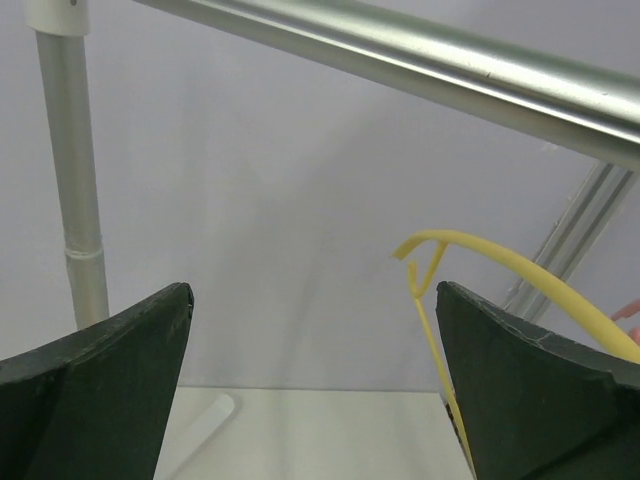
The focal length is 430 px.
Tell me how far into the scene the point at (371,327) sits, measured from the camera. 608 millimeters
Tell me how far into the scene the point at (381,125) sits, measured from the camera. 437 millimeters
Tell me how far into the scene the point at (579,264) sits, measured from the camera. 522 millimeters
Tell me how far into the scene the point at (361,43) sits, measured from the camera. 125 millimeters
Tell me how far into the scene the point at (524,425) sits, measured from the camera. 88 millimeters
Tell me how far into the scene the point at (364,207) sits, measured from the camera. 492 millimeters
